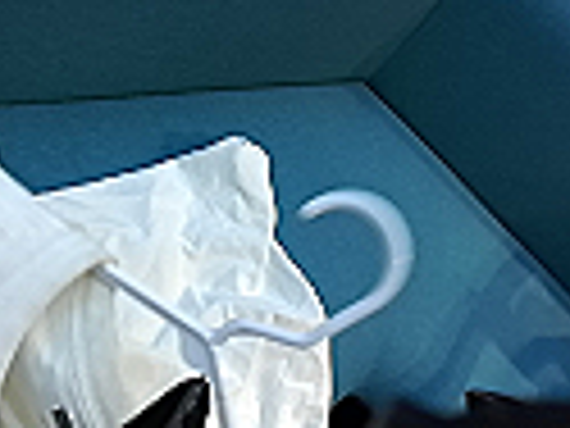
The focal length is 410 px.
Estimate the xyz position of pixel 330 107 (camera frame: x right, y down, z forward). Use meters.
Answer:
(0.080, -0.190, 0.739)

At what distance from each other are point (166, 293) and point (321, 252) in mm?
245

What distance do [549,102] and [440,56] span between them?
0.665 feet

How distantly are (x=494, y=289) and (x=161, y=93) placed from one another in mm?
684

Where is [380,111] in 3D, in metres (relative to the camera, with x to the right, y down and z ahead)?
(0.186, -0.200, 0.819)

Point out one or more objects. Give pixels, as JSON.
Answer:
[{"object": "white hanger", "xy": [348, 316]}, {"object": "white shirt", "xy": [52, 307]}]

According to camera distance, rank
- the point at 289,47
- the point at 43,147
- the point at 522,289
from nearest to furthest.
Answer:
1. the point at 43,147
2. the point at 289,47
3. the point at 522,289

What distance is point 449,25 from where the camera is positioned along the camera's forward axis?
0.73 metres

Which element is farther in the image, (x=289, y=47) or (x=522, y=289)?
(x=522, y=289)

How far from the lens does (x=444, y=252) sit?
750mm

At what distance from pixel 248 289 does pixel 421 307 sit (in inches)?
12.82

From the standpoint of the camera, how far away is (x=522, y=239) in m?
0.91

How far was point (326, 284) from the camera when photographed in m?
0.58

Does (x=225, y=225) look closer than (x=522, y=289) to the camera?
Yes

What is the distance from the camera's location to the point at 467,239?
2.648 feet

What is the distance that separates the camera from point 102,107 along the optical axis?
49.7 cm

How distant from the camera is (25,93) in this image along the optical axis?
0.43 meters

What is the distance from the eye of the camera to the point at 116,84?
491 millimetres
